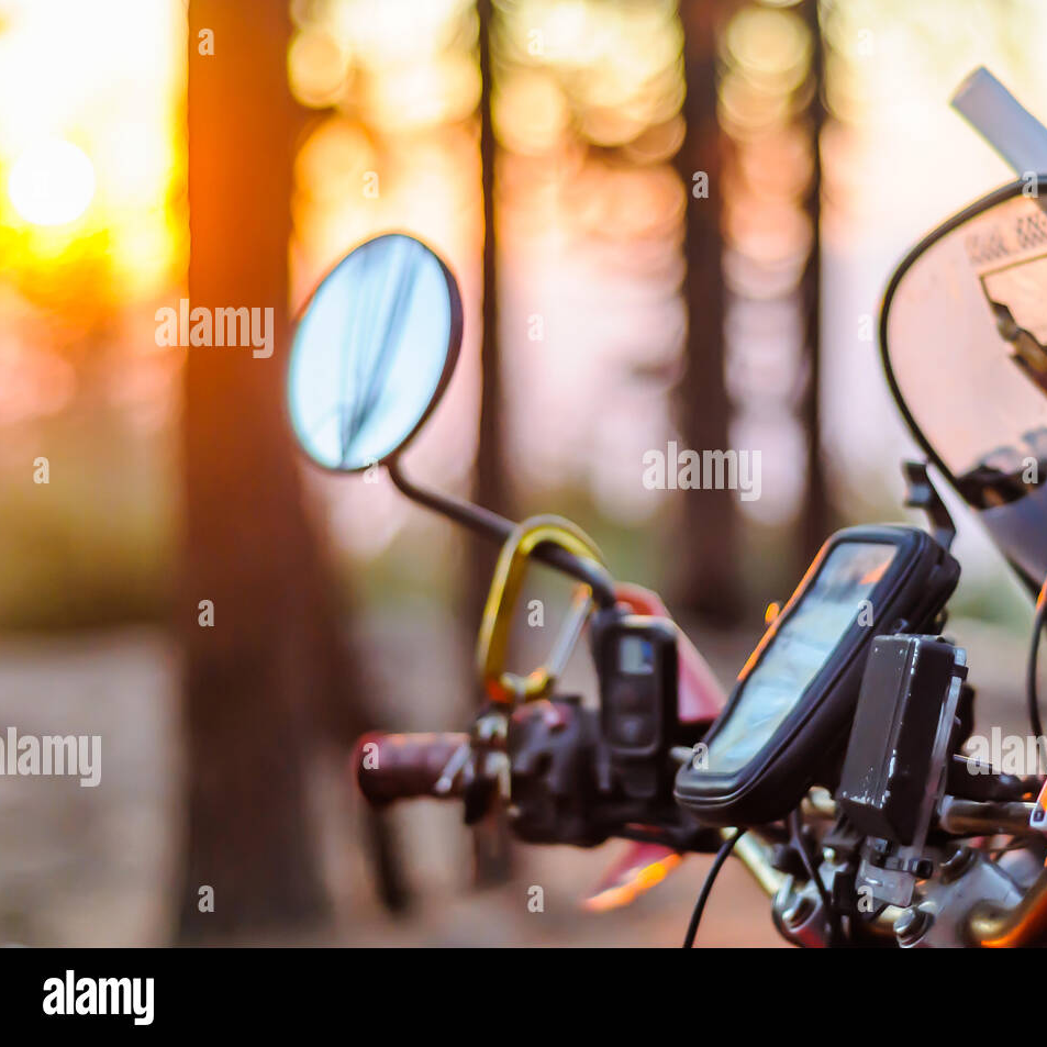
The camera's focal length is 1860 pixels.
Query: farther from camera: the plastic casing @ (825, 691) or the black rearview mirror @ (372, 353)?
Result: Farther: the black rearview mirror
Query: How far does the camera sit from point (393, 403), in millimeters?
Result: 987 mm, roughly.
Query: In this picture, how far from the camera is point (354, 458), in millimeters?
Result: 988 mm from the camera.
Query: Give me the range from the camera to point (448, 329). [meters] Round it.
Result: Roughly 0.95 m from the viewpoint.
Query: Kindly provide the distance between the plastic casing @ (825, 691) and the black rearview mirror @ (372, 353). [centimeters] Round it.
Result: About 38 cm, straight-line.
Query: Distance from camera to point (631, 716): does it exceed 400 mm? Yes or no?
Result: yes
